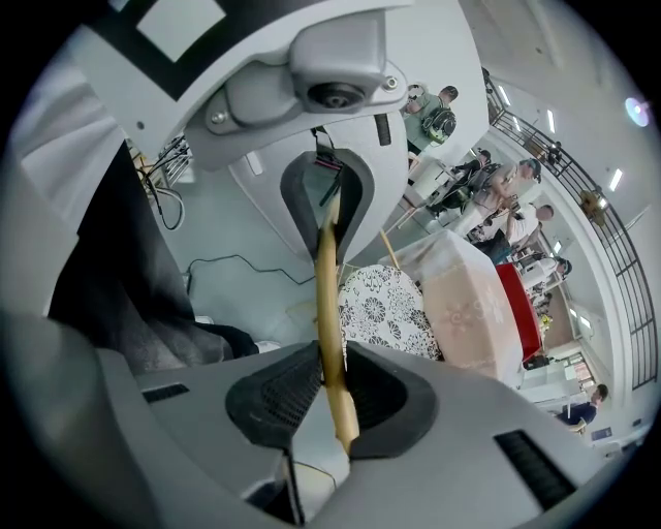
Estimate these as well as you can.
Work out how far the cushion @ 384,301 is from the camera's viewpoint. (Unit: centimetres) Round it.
around 45 centimetres

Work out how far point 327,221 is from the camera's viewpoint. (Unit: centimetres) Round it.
around 14 centimetres

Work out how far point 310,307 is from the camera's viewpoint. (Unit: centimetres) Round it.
around 83 centimetres

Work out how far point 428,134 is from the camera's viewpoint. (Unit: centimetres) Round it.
around 135 centimetres

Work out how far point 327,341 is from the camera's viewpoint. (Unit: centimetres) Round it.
around 9 centimetres

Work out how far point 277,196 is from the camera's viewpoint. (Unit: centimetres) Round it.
around 10 centimetres

